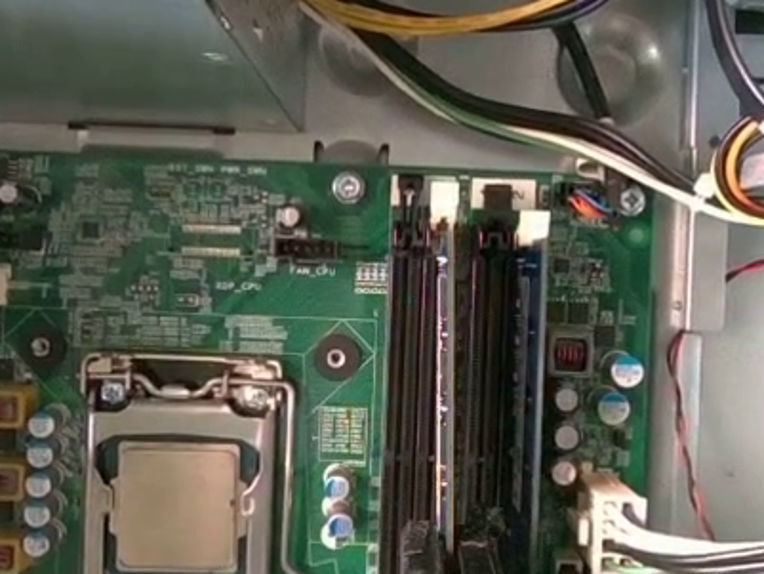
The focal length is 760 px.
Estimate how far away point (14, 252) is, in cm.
19.2
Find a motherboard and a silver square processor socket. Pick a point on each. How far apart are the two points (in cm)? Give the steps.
Motherboard: at (126, 401), depth ≈ 18.9 cm
Silver square processor socket: at (178, 519), depth ≈ 18.7 cm
Offset across the image ≈ 3.2 cm
Depth offset = 18.9 - 18.7 = 0.2 cm
Distance = sqrt(offset across the image^2 + depth offset^2) = sqrt(3.2^2 + 0.2^2) = 3.2 cm
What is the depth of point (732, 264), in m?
0.208
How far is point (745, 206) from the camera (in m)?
0.175
